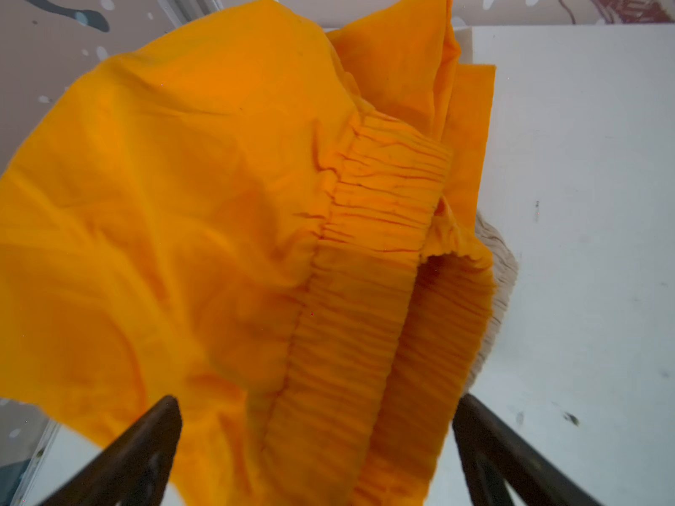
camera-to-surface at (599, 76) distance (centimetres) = 21.3
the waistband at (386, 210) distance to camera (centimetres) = 10.6
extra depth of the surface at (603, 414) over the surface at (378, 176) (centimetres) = 4.9
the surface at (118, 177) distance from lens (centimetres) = 14.2
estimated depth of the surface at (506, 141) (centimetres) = 21.2
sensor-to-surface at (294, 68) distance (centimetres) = 14.4
